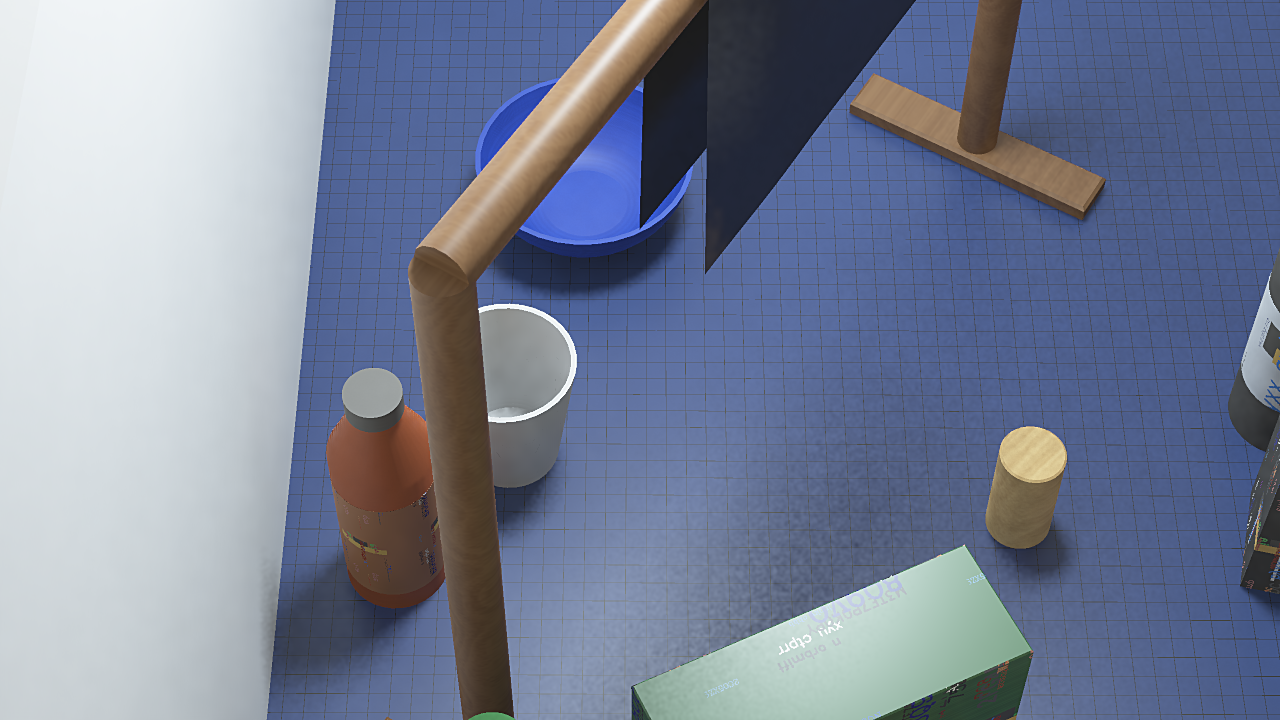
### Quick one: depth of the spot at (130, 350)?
Depth: 0.98 meters.

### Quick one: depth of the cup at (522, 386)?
Depth: 1.43 meters.

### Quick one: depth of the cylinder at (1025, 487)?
Depth: 1.34 meters.

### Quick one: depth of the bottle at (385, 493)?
Depth: 1.28 meters.

